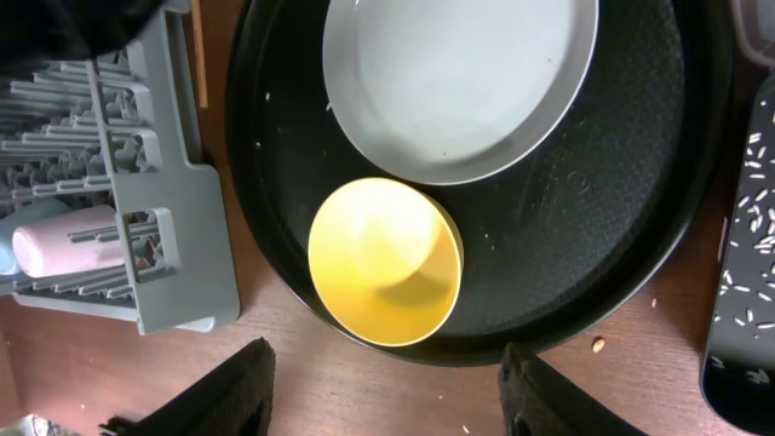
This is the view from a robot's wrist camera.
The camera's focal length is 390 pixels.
For alignment with the round black tray seen at x=574, y=222, is a left correction of the hand required?
1. Yes
2. No
2
Am I, at my fingertips, closer than 0.5 m to the yellow bowl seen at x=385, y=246?
1. No
2. Yes
2
What's the range from the camera to the round black tray seen at x=574, y=222?
1. 0.400 m
2. 0.254 m
3. 0.161 m
2
